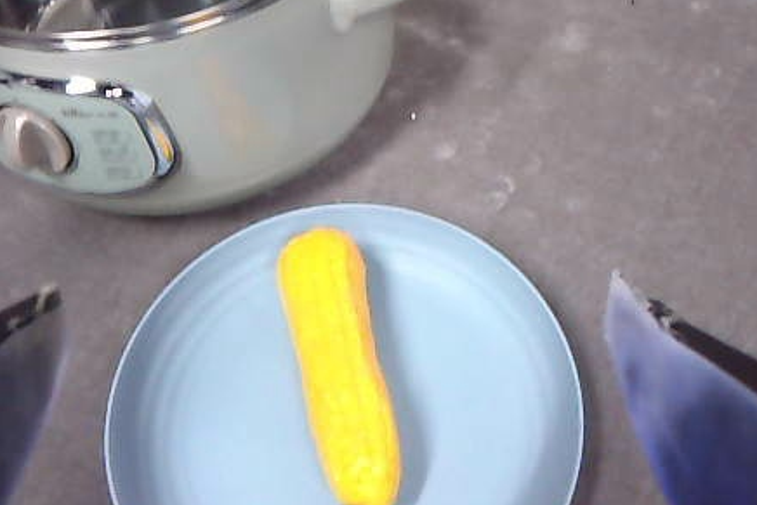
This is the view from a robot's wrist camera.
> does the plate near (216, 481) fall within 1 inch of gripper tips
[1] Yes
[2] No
2
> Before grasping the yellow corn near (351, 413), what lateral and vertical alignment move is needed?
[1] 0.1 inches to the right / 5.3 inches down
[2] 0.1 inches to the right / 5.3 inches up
1
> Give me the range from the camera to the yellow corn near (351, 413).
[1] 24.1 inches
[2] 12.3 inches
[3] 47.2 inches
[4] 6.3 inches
2
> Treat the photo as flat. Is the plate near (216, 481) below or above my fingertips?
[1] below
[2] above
1
